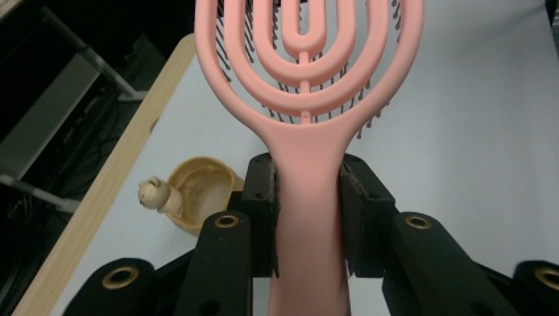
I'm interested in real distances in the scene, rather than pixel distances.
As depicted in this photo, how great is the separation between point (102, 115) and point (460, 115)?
2111mm

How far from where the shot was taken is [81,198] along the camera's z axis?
152.3cm

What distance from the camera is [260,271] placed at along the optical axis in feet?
0.257

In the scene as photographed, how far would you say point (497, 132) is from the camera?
0.885 ft

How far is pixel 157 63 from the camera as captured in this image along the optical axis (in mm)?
2011

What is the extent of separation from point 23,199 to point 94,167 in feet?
1.133

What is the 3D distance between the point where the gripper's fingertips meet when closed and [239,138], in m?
0.275

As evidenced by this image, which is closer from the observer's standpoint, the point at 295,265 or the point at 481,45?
the point at 295,265

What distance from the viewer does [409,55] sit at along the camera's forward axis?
0.287 ft

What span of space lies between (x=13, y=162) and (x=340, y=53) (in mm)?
1807

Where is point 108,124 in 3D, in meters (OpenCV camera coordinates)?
(-1.084, -0.214, 1.806)

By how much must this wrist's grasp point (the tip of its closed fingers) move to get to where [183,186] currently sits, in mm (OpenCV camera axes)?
(-104, 21, 170)

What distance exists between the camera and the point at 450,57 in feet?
1.091

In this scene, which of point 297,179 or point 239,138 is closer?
point 297,179

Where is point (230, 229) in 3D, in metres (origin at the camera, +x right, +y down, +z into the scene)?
(-0.012, 0.017, 0.067)

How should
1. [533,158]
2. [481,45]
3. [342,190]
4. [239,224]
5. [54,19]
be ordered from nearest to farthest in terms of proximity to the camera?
[239,224] < [342,190] < [533,158] < [481,45] < [54,19]

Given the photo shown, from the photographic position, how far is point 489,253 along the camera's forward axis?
22.3cm

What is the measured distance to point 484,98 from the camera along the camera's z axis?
0.959 feet

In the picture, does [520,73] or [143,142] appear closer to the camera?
[520,73]

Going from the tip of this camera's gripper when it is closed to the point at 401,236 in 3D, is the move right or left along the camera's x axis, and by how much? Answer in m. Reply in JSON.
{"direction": "right", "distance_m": 0.018}

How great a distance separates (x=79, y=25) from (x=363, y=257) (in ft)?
6.584

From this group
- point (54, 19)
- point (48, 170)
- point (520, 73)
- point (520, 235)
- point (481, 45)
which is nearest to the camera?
point (520, 235)

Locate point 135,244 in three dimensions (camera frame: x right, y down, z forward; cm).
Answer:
(-17.4, 10.4, 34.3)

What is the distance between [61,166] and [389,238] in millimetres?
2142

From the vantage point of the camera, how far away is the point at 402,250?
6.3cm

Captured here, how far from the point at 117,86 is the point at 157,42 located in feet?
1.572

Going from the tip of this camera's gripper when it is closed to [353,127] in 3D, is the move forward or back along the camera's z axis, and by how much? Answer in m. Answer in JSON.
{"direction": "back", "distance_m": 0.022}
